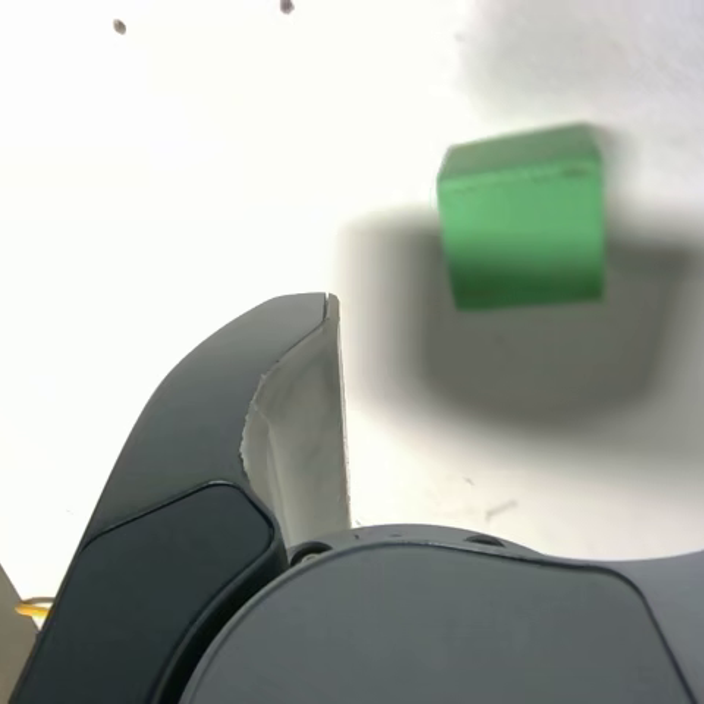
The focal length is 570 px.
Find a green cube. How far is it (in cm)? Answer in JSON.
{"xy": [521, 204], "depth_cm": 14.6}
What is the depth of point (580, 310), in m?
0.198
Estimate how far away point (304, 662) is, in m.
0.052
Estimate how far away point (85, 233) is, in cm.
23.3
